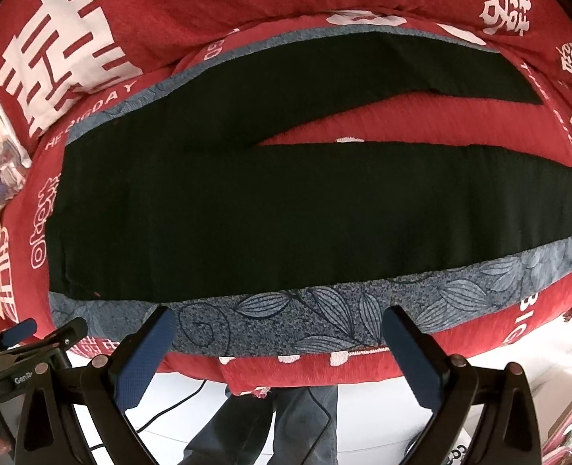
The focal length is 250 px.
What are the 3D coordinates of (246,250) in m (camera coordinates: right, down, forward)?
(-0.033, 0.015, 0.201)

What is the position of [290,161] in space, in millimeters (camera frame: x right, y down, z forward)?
(4, -59, 198)

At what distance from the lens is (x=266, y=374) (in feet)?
0.724

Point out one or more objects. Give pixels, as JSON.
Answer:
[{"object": "red bedspread", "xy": [165, 27]}]

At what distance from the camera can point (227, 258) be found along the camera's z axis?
0.664 ft

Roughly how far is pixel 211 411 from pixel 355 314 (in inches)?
31.64

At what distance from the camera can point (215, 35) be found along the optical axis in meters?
0.304

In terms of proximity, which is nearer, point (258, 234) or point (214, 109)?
point (258, 234)

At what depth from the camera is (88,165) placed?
0.268 metres

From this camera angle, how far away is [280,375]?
218 millimetres

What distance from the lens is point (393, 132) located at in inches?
8.23

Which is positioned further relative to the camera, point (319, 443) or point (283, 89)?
point (319, 443)

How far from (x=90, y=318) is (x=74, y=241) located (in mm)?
106

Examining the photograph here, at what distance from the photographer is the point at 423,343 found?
7.4cm

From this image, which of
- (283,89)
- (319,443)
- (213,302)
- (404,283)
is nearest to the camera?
(404,283)

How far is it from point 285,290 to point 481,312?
187 mm

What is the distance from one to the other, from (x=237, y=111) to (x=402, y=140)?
17.2 centimetres

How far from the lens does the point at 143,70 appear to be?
0.325m
